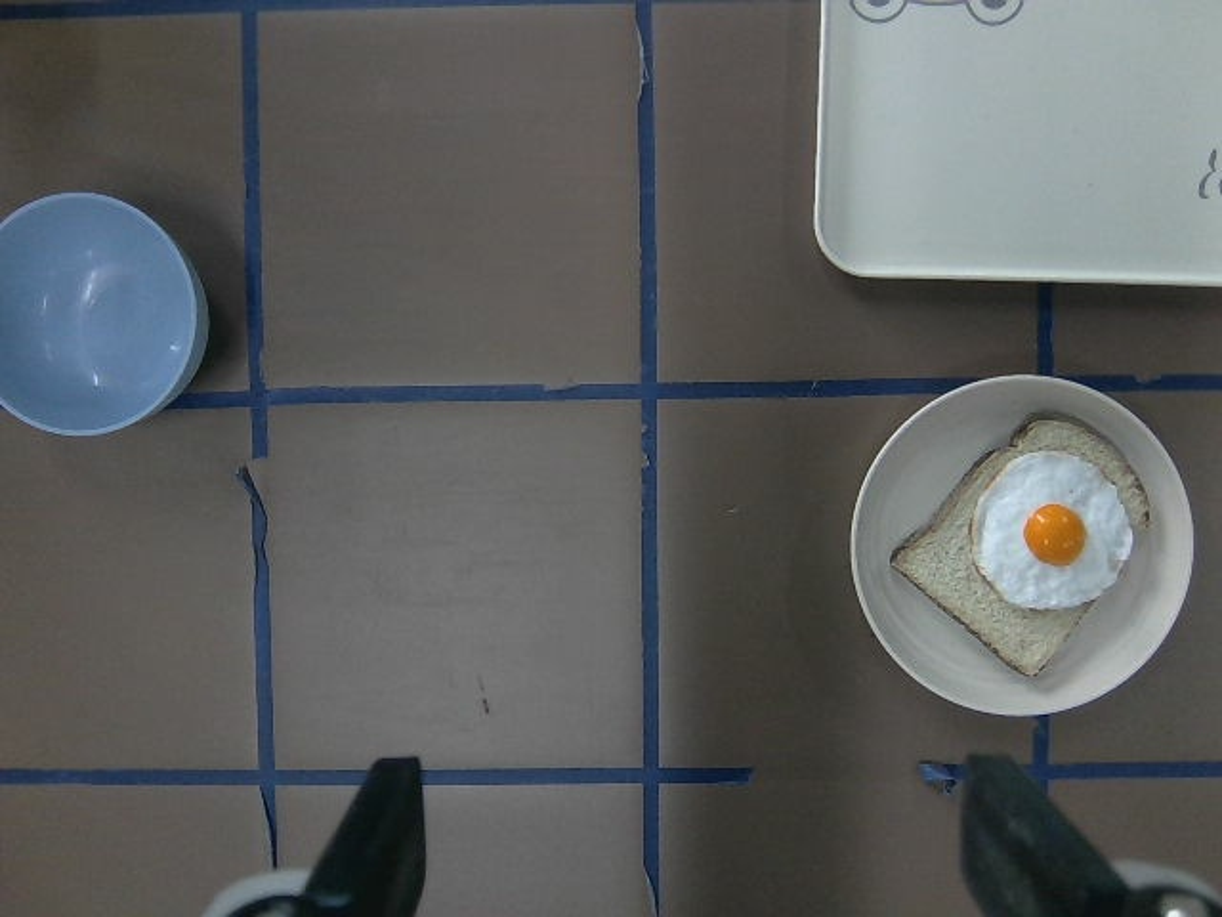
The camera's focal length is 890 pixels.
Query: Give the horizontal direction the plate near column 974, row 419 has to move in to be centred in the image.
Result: Left
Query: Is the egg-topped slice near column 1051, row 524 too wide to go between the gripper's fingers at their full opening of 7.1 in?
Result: No
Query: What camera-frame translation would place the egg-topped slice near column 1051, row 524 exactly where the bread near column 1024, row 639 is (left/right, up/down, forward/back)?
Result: 0.4 in left, 2.7 in down, 0.5 in forward
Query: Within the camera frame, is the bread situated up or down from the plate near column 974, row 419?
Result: Down
